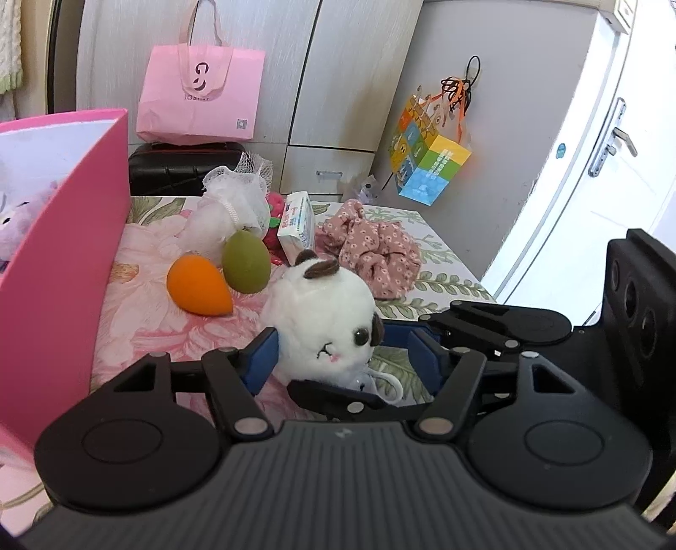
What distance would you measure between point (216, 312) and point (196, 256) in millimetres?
43

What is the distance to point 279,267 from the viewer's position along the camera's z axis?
28.4cm

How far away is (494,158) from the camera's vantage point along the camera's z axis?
2.147 feet

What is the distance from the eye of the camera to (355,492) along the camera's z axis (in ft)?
0.14

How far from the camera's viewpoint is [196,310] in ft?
0.69

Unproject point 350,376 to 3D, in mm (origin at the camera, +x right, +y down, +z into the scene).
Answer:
(5, 60, 157)

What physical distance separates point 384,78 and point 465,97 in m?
0.38

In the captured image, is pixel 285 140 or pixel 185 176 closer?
pixel 185 176

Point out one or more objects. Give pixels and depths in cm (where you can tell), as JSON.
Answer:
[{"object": "pink floral scrunchie", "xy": [372, 253], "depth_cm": 27.6}, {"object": "pink tote bag", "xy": [200, 95], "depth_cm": 66.4}, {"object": "white plush animal", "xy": [327, 323], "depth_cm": 15.4}, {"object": "orange sponge egg", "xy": [196, 289], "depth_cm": 20.2}, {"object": "green sponge egg", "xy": [245, 264], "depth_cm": 23.4}, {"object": "white mesh puff", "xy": [230, 207]}]

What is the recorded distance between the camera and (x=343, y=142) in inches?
42.09

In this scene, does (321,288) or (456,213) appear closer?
(321,288)

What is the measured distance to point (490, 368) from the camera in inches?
3.54

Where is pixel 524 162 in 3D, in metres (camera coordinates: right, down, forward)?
(0.398, -0.214, 0.577)

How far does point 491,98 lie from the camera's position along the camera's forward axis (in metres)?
0.64

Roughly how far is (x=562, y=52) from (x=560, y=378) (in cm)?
71.7

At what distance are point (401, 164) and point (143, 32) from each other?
32.67 inches

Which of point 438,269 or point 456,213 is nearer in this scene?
point 438,269

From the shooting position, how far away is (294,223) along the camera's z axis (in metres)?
0.27
